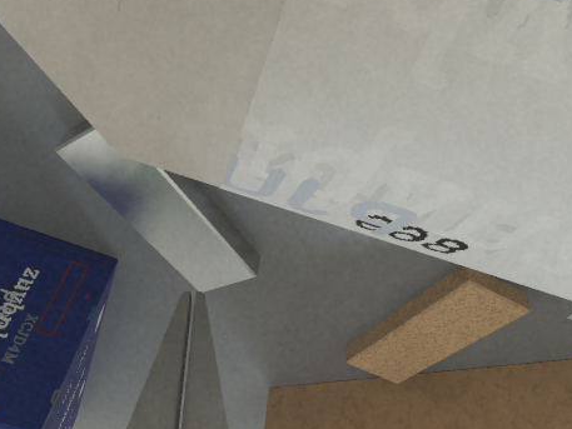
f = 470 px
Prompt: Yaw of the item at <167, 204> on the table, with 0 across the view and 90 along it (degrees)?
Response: Approx. 61°.

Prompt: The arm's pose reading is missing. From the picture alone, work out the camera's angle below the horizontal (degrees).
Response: Approx. 47°.

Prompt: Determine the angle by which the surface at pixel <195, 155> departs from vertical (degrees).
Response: Approx. 67°.

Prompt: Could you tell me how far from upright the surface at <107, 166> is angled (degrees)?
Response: Approx. 90°.

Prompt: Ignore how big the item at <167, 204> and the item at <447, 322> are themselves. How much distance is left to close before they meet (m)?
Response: Approx. 0.058 meters.

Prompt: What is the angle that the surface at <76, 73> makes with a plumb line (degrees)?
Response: Approx. 56°.

